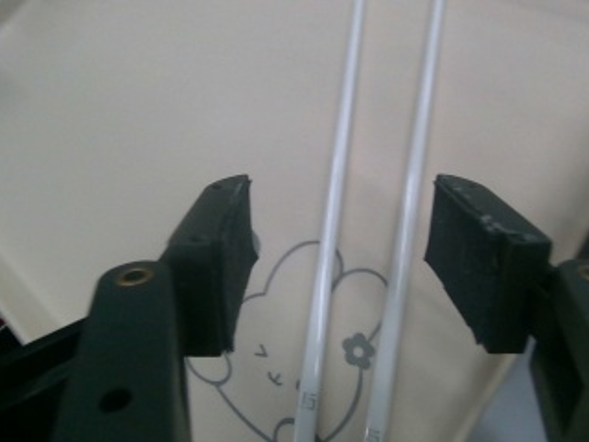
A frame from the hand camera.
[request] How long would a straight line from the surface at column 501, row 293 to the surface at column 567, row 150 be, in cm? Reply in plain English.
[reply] About 9.4 cm.
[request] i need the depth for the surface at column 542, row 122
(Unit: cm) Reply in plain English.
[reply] Its depth is about 14.5 cm.
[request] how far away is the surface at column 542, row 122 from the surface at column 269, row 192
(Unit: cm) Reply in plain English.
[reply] About 11.1 cm apart.
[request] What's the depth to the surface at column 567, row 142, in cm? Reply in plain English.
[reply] 13.9 cm from the camera.
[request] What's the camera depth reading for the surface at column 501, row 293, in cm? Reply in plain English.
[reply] The depth is 7.5 cm.
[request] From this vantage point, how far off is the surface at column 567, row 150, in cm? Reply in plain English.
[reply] Around 13.8 cm.
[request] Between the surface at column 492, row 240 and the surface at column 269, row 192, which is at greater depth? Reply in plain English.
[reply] It's the surface at column 269, row 192.
